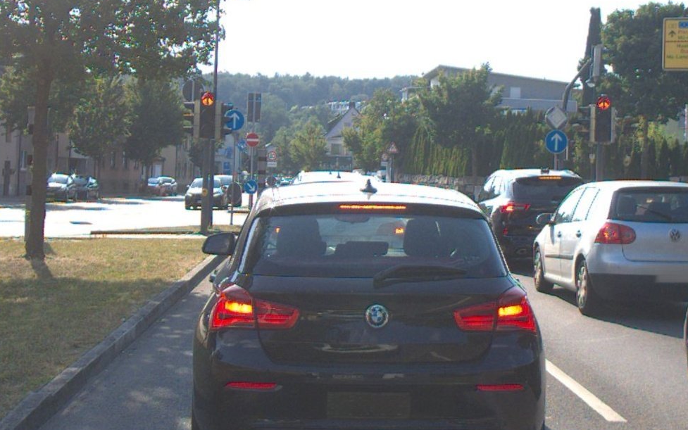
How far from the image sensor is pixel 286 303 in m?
5.14

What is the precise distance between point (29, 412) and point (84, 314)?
4540 millimetres

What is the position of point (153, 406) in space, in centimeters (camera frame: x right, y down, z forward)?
(-124, 119, 742)

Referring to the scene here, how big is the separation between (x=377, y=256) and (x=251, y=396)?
0.97 metres

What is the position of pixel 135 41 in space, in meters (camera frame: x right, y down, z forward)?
(-3.05, -2.43, 16.53)

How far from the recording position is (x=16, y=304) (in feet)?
39.4

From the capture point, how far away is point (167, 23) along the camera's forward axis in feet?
52.1

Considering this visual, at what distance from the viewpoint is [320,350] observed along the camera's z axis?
5132 mm

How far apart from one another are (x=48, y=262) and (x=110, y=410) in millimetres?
10384

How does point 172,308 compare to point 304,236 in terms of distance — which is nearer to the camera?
point 304,236

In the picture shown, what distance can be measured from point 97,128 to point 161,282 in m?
63.3

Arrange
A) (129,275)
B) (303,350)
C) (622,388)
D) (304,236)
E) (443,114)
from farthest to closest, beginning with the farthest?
(443,114) → (129,275) → (622,388) → (304,236) → (303,350)

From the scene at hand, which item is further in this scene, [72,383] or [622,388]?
[622,388]

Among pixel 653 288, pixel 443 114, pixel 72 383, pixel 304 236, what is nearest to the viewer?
pixel 304 236

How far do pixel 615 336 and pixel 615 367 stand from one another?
5.75 feet

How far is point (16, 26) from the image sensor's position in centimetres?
1742

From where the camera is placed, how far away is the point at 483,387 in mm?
5057

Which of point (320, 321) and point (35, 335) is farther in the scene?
point (35, 335)

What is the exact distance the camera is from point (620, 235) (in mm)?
12360

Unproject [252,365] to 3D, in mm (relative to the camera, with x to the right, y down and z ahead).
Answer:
(-409, 640, 5110)

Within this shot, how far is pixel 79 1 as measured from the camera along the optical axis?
49.0ft

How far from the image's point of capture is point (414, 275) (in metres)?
5.19

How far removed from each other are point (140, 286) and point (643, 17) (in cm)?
4523
